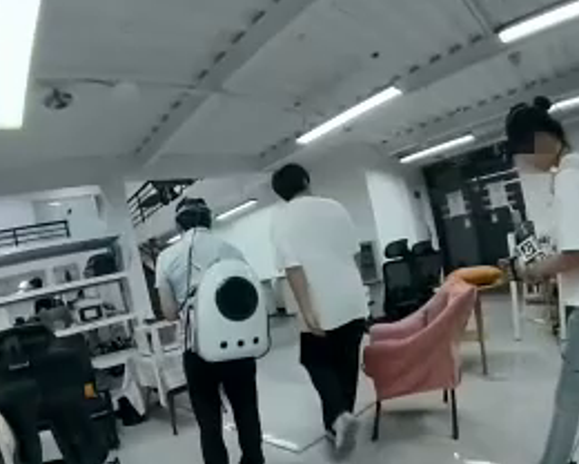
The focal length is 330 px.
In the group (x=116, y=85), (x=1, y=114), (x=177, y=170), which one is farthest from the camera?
(x=177, y=170)

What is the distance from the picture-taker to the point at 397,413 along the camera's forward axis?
2321 mm

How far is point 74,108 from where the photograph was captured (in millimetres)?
2584

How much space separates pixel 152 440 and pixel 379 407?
1.680 m

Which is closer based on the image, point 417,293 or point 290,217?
point 290,217

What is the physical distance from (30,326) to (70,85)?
2.083 meters

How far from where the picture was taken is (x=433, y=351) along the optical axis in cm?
195.7

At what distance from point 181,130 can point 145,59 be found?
97.9 centimetres

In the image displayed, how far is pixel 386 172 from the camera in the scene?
598.6 cm

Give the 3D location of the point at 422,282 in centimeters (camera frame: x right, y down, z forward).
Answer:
(139.7, 46.4, 376.1)

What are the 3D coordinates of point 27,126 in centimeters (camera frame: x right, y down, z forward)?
(-214.0, -110.9, 245.1)

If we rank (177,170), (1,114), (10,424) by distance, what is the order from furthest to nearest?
(177,170)
(1,114)
(10,424)

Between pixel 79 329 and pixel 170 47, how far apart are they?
244.4cm

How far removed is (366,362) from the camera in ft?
6.929

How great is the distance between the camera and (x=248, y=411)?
159.0 centimetres

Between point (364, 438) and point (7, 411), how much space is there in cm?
209.6

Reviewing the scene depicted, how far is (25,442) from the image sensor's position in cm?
99.5

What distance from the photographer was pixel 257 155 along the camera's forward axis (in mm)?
5293

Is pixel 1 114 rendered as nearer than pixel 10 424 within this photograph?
No

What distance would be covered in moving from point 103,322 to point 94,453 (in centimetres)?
169.3

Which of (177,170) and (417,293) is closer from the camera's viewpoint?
(417,293)

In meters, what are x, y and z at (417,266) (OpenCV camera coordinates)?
(1.340, 0.311, 3.782)

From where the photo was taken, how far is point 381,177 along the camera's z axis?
5.883 m
